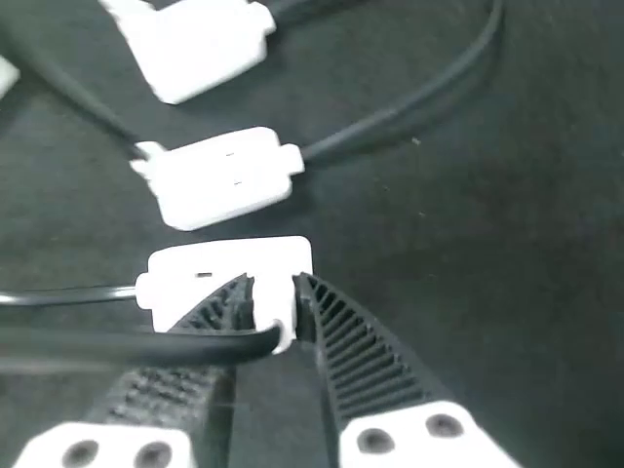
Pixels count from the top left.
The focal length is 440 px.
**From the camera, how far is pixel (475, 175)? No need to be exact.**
approx. 7in

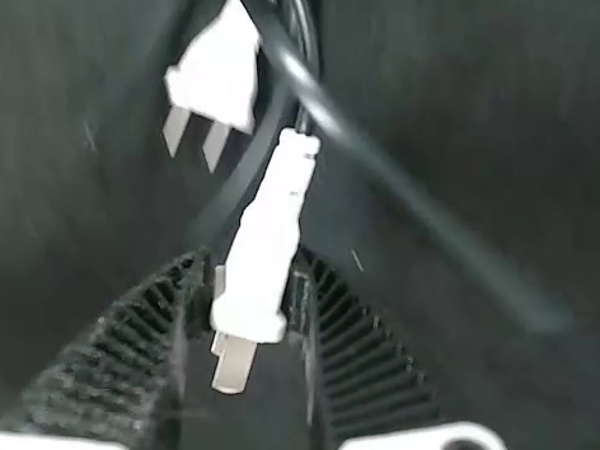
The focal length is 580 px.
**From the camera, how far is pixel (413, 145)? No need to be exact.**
approx. 6in

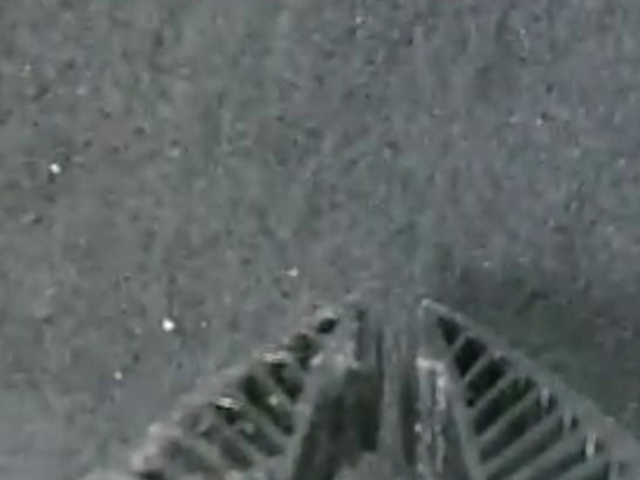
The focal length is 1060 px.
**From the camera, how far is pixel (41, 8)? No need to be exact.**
approx. 6in

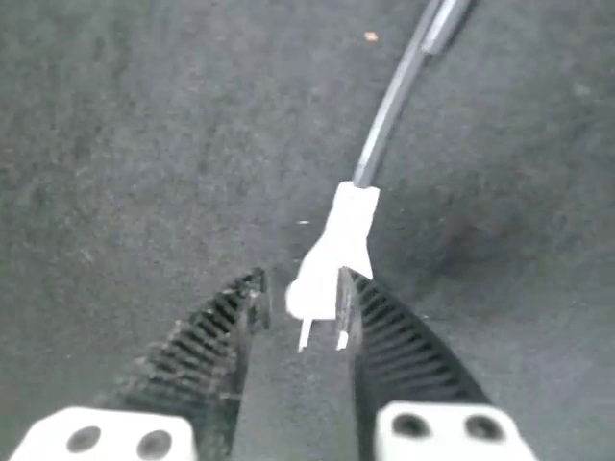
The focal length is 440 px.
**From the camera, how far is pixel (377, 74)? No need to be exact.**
approx. 4in

